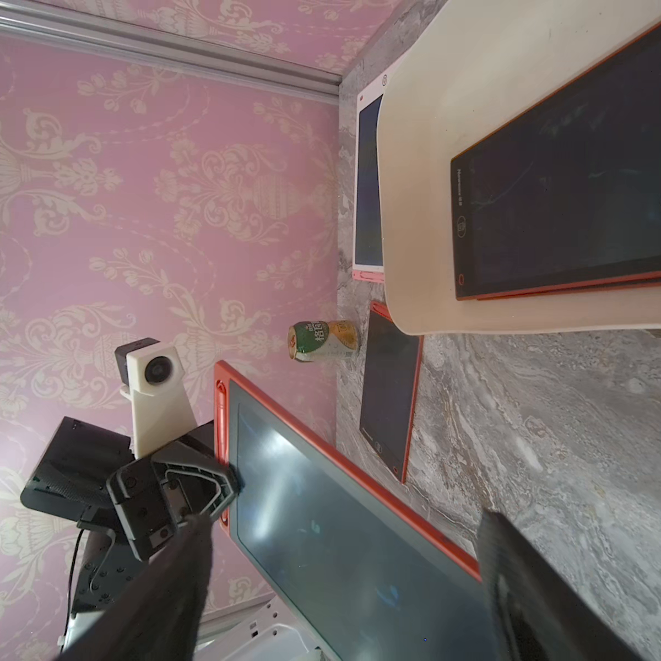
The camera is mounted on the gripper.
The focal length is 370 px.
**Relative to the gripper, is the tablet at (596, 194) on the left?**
Nope

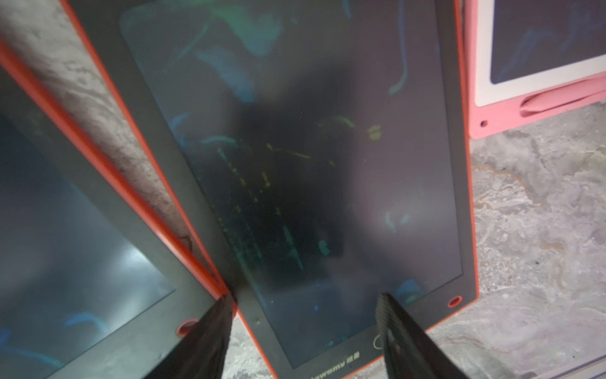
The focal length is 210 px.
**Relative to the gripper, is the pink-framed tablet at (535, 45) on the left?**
Nope

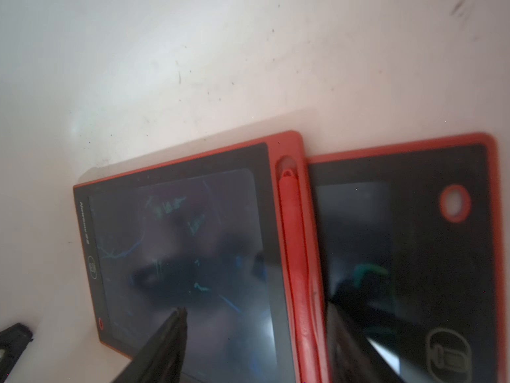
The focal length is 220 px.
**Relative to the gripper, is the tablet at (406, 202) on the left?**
Nope

